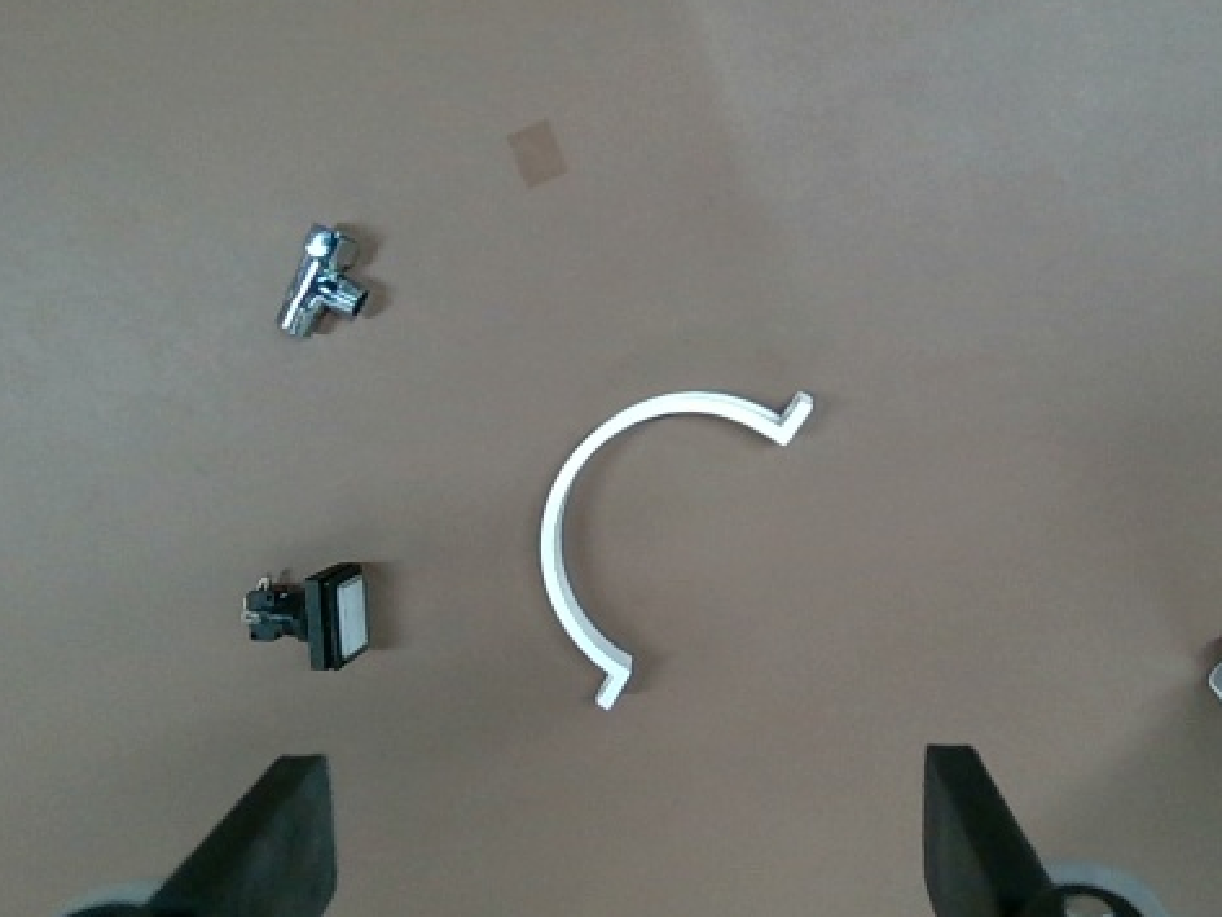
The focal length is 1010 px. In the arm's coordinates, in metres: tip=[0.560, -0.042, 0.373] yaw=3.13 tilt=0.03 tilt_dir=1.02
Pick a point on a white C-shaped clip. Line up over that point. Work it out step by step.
White C-shaped clip: pixel (612, 659)
Spot straight below the gripper: (690, 426)
Gap right in the picture ≈ -0.043 m
Gap up in the picture ≈ -0.120 m
Picture right, in the arm's axes = (cos(yaw), sin(yaw)) = (cos(3.13), sin(3.13)) = (-1.000, 0.012)
Picture up, in the arm's axes = (-sin(yaw), cos(yaw)) = (-0.012, -1.000)
Move = gap right * picture right + gap up * picture up = -0.043 * (-1.000, 0.012) + (-0.120) * (-0.012, -1.000) = (0.044, 0.119) m
New position = tip + move = (0.560, -0.042) + (0.044, 0.119) = (0.604, 0.077) m
Distance to move = sqrt(0.044^2 + 0.119^2) = 0.127 m
Lined up to begin with (within 0.02 m)? 0.127 >= 0.02, so no
